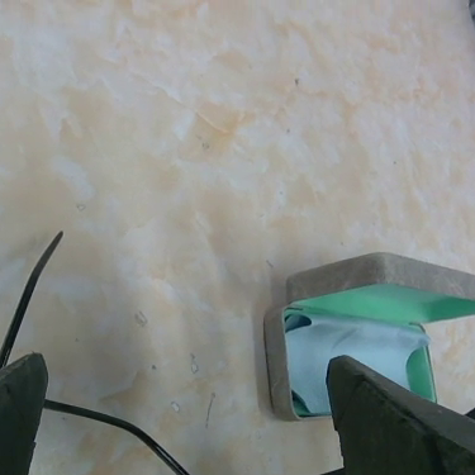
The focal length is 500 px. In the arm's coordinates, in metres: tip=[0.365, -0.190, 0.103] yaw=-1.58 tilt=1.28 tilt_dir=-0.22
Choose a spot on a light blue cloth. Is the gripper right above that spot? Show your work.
Light blue cloth: at (373, 345)
Where the gripper would land: (76, 403)
Offset right in the picture ≈ 0.205 m
Offset up in the picture ≈ 0.055 m
Picture right, in the arm's axes = (cos(yaw), sin(yaw)) = (cos(-1.58), sin(-1.58)) = (-0.009, -1.000)
Picture up, in the arm's axes = (-sin(yaw), cos(yaw)) = (1.000, -0.009)
Move = offset right × picture right + offset up × picture up = 0.205 × (-0.009, -1.000) + 0.055 × (1.000, -0.009) = (0.053, -0.205) m
Target = tip + move = (0.365, -0.190) + (0.053, -0.205) = (0.418, -0.395) m
Length of the move = √(0.053² + (-0.205)²) = 0.212 m
Lined up (within 0.02 m)? 0.212 ≥ 0.02, so no
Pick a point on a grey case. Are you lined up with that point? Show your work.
Grey case: at (394, 272)
Where the gripper would land: (76, 403)
Offset right in the picture ≈ 0.124 m
Offset up in the picture ≈ 0.063 m
Picture right, in the arm's axes = (cos(yaw), sin(yaw)) = (cos(-1.58), sin(-1.58)) = (-0.009, -1.000)
Picture up, in the arm's axes = (-sin(yaw), cos(yaw)) = (1.000, -0.009)
Move = offset right × picture right + offset up × picture up = 0.124 × (-0.009, -1.000) + 0.063 × (1.000, -0.009) = (0.062, -0.125) m
Target = tip + move = (0.365, -0.190) + (0.062, -0.125) = (0.427, -0.315) m
Length of the move = √(0.062² + (-0.125)²) = 0.140 m
Lined up (within 0.02 m)? 0.140 ≥ 0.02, so no
